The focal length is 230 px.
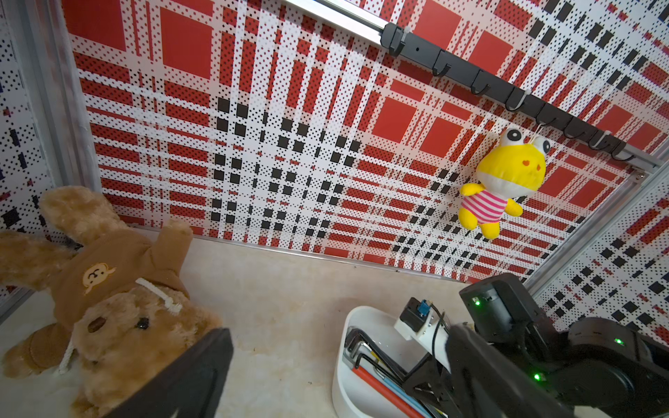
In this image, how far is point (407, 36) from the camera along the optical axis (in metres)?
0.35

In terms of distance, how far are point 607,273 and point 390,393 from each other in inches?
27.25

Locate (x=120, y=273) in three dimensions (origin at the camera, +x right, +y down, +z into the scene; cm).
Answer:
(-27.8, 8.0, 30.0)

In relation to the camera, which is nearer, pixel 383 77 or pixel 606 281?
pixel 383 77

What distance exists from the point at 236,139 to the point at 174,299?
0.901ft

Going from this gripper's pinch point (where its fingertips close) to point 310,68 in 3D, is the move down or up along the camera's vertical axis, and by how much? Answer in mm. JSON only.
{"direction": "up", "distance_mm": 269}

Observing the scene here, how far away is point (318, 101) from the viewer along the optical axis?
1.400 feet

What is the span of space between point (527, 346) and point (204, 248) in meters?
0.55

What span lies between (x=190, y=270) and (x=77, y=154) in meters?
0.25

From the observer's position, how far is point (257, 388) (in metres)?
0.33

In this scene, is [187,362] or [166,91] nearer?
[187,362]

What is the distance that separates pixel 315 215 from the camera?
0.58 meters

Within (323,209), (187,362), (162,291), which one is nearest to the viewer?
(187,362)

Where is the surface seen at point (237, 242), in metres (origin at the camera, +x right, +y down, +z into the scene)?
(-0.233, 0.078, 0.545)

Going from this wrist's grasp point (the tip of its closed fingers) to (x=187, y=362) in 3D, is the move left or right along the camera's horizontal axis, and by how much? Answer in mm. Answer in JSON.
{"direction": "left", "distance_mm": 47}

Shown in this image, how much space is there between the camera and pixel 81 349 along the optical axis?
237mm

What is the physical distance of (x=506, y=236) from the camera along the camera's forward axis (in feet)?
2.27

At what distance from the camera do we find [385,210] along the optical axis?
1.960 ft

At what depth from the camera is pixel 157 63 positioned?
362 mm

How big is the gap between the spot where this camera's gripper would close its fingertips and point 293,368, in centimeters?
34.0

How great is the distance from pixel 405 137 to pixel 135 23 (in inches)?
18.57

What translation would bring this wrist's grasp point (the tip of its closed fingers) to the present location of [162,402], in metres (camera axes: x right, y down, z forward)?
(-0.046, -0.002, -0.033)

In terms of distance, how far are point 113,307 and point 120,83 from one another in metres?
0.32

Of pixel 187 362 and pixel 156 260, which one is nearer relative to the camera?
pixel 187 362

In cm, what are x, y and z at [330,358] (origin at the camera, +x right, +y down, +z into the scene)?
(-1.2, 24.3, 40.0)

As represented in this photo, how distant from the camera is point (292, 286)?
0.50m

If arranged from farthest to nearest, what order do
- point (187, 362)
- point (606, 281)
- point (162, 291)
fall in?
point (606, 281) → point (162, 291) → point (187, 362)
